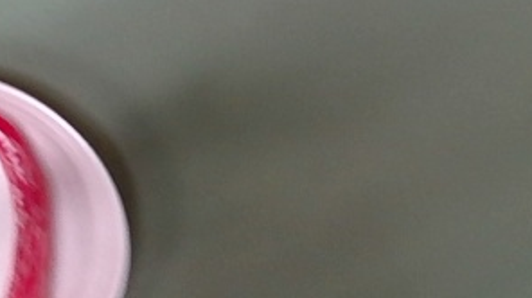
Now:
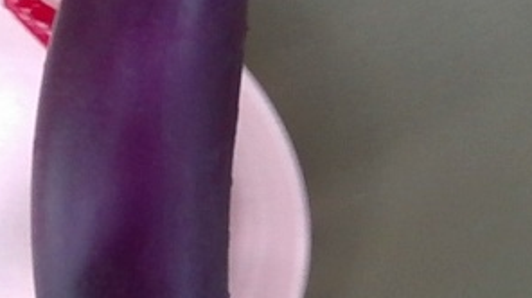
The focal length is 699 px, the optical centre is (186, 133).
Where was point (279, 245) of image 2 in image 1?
[115, 241]
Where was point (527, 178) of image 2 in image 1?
[276, 202]
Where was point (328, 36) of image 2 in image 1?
[143, 116]
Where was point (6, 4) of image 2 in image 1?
out of view
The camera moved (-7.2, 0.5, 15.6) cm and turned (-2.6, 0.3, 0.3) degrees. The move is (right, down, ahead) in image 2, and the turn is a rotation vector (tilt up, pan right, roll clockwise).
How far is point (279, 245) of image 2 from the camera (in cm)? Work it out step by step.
Same point in image 1: (115, 241)
Lens distortion: small
With the camera's turn undone = (115, 241) rotated by (2.6, -0.3, -0.3) degrees = (112, 209)
Shift in x = 112 - 279 = -167 px
Pixels from centre = 112 - 186 = -74 px
Depth = (focal length * move right - pixels from centre * move ahead) / shift = (699 * (-7.2) - (-74) * 15.6) / (-167) = (-5032.8 - (-1154.4)) / (-167) = -3878.4 / (-167) = 23.2 cm
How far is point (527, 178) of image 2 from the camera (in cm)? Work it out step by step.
Same point in image 1: (276, 202)
Lens distortion: small
With the camera's turn undone = (276, 202) rotated by (2.6, -0.3, -0.3) degrees = (272, 170)
Shift in x = 272 - 527 = -255 px
Pixels from centre = 272 - 186 = 86 px
Depth = (focal length * move right - pixels from centre * move ahead) / shift = (699 * (-7.2) - 86 * 15.6) / (-255) = (-5032.8 - 1341.6) / (-255) = -6374.4 / (-255) = 25.0 cm
